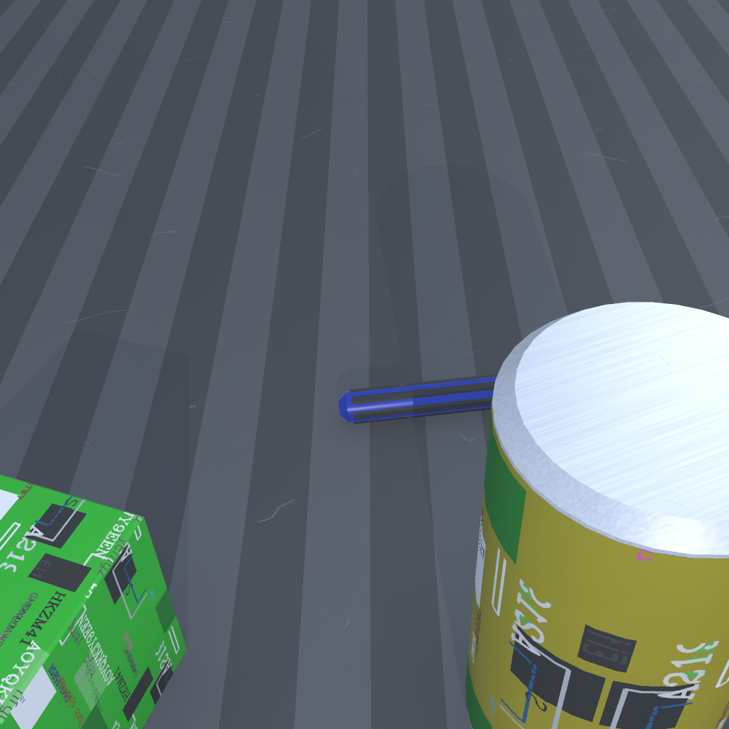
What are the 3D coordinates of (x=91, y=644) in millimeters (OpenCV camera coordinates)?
(-65, 67, 208)

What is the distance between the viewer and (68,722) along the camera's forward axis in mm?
206

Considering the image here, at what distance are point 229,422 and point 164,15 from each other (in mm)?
438

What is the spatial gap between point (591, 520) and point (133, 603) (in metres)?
0.129

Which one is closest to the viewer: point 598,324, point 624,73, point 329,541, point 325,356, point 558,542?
point 558,542

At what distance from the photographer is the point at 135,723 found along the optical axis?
0.786ft

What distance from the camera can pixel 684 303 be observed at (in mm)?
378

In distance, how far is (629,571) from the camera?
149mm

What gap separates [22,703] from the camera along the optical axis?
0.609ft

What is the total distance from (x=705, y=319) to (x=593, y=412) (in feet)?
0.126

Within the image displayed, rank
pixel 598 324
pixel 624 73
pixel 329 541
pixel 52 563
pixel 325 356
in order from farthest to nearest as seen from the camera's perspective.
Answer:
pixel 624 73, pixel 325 356, pixel 329 541, pixel 52 563, pixel 598 324

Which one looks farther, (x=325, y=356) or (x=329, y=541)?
(x=325, y=356)

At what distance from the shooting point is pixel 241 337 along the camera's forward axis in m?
0.371

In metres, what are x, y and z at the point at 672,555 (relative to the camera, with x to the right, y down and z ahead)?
(0.051, 0.031, 0.144)

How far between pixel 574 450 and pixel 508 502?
0.018 meters

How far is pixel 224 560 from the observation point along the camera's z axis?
0.286m

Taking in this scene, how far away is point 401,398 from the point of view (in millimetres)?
324

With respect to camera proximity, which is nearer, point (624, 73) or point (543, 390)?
point (543, 390)

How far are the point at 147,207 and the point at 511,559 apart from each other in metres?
0.334

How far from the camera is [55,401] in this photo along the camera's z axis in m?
0.345

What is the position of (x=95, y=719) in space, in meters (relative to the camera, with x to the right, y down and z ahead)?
(-0.067, 0.089, 0.217)

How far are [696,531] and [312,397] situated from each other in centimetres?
21.4
